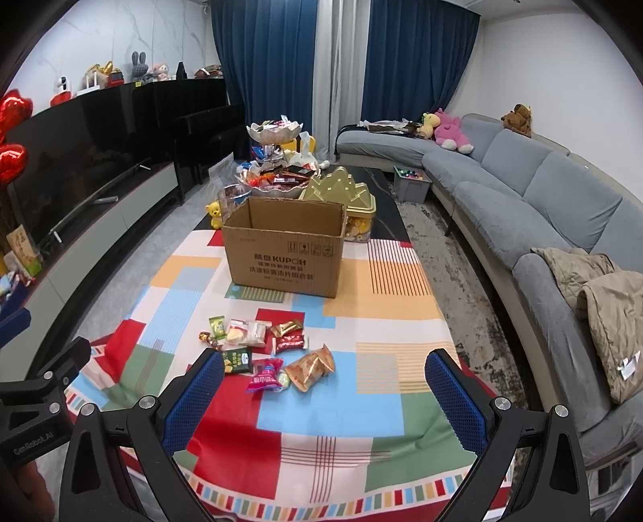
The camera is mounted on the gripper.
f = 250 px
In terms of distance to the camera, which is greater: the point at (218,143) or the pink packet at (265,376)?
It's the point at (218,143).
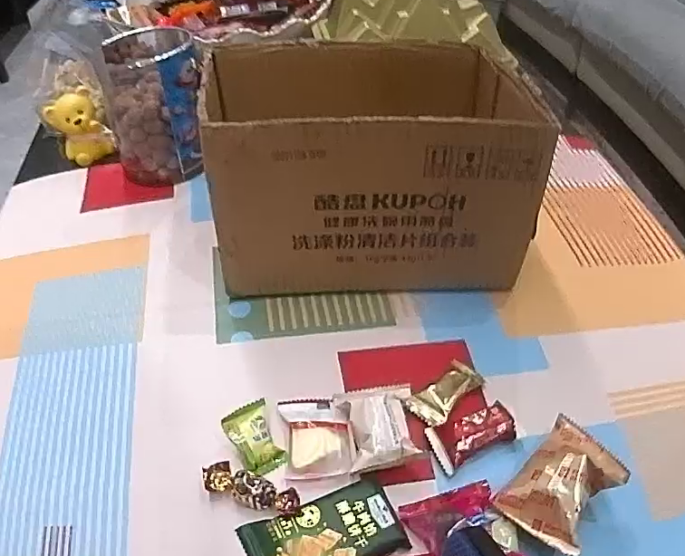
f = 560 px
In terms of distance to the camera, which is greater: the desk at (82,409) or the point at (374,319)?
It's the point at (374,319).
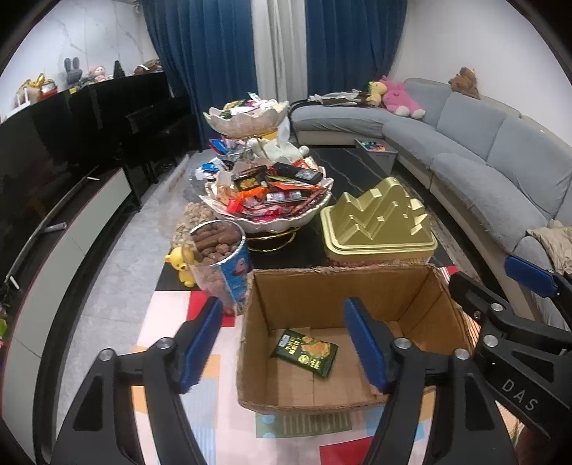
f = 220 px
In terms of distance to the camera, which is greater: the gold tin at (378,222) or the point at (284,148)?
It's the point at (284,148).
